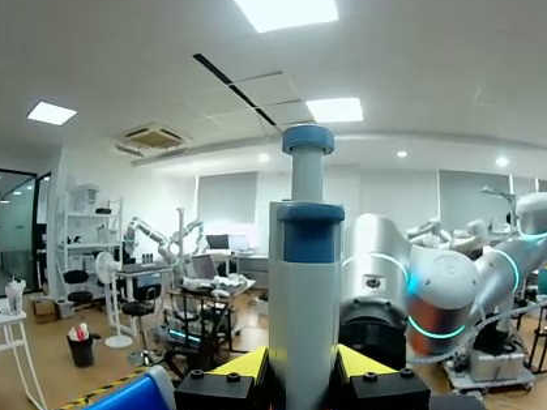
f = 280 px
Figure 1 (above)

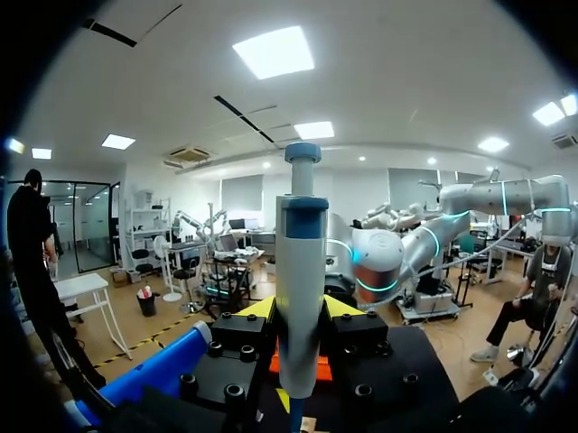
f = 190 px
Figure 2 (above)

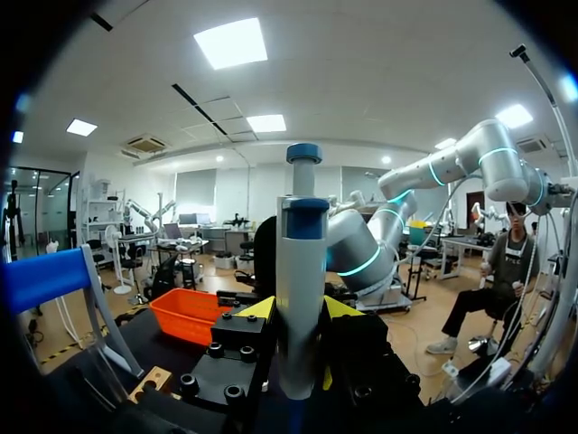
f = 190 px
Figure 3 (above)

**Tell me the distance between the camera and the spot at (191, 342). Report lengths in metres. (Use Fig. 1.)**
Roughly 2.20 m

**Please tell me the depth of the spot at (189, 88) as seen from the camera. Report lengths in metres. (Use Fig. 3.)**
Roughly 1.58 m

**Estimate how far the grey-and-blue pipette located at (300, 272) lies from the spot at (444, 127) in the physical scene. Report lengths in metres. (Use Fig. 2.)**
Roughly 3.46 m

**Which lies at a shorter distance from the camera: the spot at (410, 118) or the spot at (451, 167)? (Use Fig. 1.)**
The spot at (410, 118)

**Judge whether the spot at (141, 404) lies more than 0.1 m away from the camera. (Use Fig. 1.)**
Yes

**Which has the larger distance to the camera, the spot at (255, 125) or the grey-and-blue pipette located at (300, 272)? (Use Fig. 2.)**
The spot at (255, 125)

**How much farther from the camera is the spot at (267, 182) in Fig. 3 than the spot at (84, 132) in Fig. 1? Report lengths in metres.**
1.84 m

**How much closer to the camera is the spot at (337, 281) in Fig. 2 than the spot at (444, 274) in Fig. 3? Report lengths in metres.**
2.39 m

